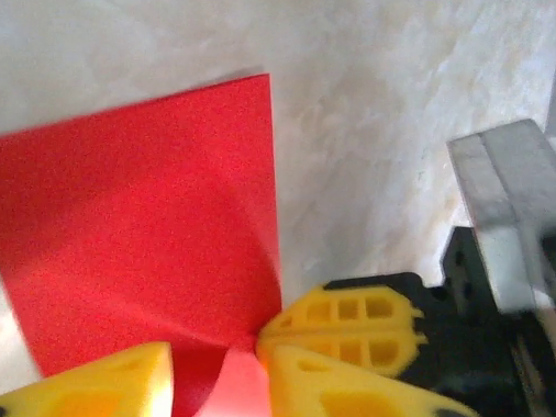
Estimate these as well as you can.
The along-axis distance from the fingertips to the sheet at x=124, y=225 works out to 4.2 cm.
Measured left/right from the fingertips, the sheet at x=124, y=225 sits 2.8 cm left.
